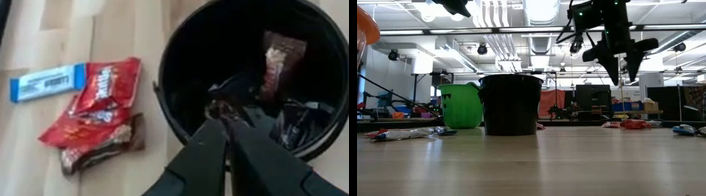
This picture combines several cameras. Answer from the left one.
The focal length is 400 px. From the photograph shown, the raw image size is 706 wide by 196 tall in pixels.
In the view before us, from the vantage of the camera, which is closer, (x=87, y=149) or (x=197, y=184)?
(x=197, y=184)

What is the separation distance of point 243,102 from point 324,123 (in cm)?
8.0

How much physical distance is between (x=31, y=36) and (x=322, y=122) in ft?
1.221

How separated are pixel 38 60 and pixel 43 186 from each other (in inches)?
6.26

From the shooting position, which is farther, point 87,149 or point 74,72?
point 74,72

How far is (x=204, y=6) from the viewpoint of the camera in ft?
1.069

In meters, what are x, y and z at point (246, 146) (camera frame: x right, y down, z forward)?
(0.016, 0.011, 0.087)

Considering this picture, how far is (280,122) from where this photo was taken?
375 millimetres

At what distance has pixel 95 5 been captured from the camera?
51.1cm

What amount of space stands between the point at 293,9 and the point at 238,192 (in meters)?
0.261

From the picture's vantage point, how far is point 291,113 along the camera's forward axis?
1.231 ft

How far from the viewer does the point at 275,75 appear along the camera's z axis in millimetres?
359

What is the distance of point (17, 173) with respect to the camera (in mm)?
442

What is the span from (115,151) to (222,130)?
12.82 inches

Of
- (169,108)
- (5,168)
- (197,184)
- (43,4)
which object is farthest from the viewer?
(43,4)

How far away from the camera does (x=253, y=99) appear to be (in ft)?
1.308

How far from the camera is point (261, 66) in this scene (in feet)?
1.266

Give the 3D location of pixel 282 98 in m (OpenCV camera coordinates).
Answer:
(0.106, 0.000, 0.380)

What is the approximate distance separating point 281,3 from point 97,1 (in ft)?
0.892

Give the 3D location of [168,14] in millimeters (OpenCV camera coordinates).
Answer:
(-7, -103, 479)

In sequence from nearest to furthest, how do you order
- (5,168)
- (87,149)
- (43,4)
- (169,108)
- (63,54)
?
(169,108) → (87,149) → (5,168) → (63,54) → (43,4)

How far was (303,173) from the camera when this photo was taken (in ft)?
0.241

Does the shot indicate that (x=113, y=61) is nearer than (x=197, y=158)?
No
